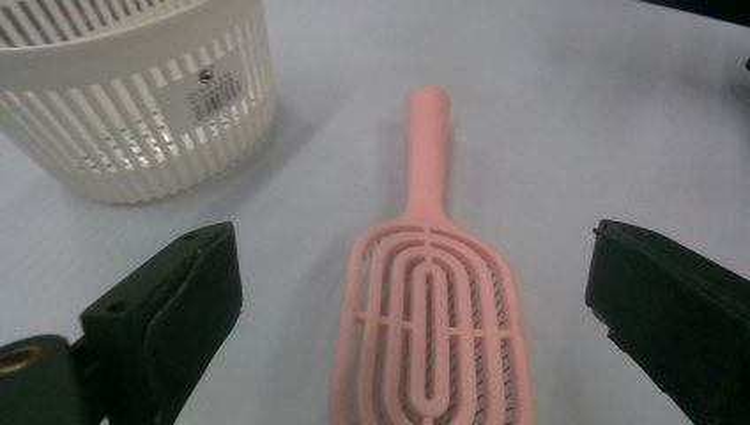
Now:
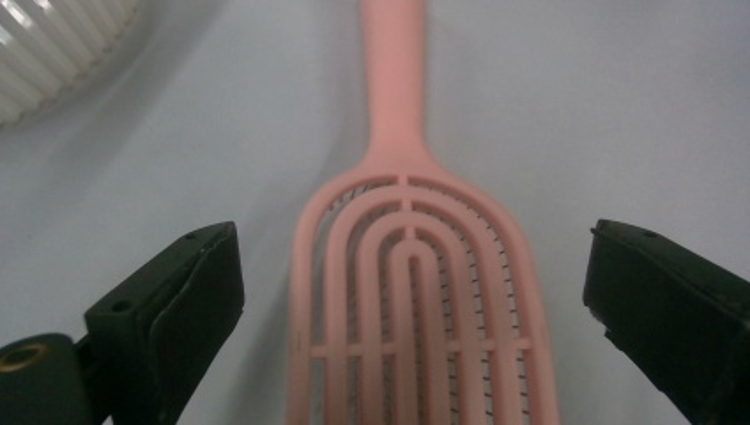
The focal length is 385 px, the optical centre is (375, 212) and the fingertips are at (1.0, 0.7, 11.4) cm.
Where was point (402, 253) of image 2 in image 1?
[422, 270]
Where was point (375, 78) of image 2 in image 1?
[412, 169]
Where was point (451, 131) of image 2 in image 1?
[468, 213]
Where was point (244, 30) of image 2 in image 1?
[330, 146]
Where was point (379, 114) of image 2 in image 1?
[413, 190]
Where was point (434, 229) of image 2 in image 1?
[445, 258]
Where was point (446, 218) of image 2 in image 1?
[455, 253]
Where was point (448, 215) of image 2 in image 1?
[456, 251]
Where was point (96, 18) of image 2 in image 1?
[237, 143]
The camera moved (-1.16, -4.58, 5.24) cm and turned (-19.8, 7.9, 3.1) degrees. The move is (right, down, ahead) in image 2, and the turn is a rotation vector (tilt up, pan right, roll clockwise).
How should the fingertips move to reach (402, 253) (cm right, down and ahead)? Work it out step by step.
Match in image 1: (422, 270)
Lens distortion: small
With the camera's turn undone = (422, 270) rotated by (19.8, -7.9, -3.1) degrees = (368, 134)
Parallax in y = 134 - 253 = -119 px
Pixels from centre = 134 - 212 = -78 px
Depth = (focal length · move down - pixels from centre · move ahead) / parallax = (385 · (-4.58) - (-78) · 5.24) / (-119) = (-1763.3 - (-408.72)) / (-119) = -1354.58 / (-119) = 11.4 cm
Right of the camera = (x - centre x) · depth / focal length = (402 - 375) · 11.4 / 385 = 0.8 cm
Down from the camera = (y - centre y) · depth / focal length = (253 - 212) · 11.4 / 385 = 1.2 cm
Offset = (right, down, depth) - fingertips = (0.8, 1.2, 11.4) - (1.0, 0.7, 11.4) = (-0.2, 0.5, 0.0) cm
Is that point where the fingertips would close? yes
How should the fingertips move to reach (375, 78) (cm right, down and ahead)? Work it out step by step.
Match in image 1: (412, 169)
Lens distortion: small
With the camera's turn undone = (412, 169) rotated by (19.8, -7.9, -3.1) degrees = (353, 22)
Parallax in y = 22 - 78 = -56 px
Pixels from centre = 22 - 212 = -190 px
Depth = (focal length · move down - pixels from centre · move ahead) / parallax = (385 · (-4.58) - (-190) · 5.24) / (-56) = (-1763.3 - (-995.6)) / (-56) = -767.7 / (-56) = 13.7 cm
Right of the camera = (x - centre x) · depth / focal length = (375 - 375) · 13.7 / 385 = 0.0 cm
Down from the camera = (y - centre y) · depth / focal length = (78 - 212) · 13.7 / 385 = -4.8 cm
Offset = (right, down, depth) - fingertips = (0.0, -4.8, 13.7) - (1.0, 0.7, 11.4) = (-1.0, -5.5, 2.3) cm
Is that point where the fingertips would close? no
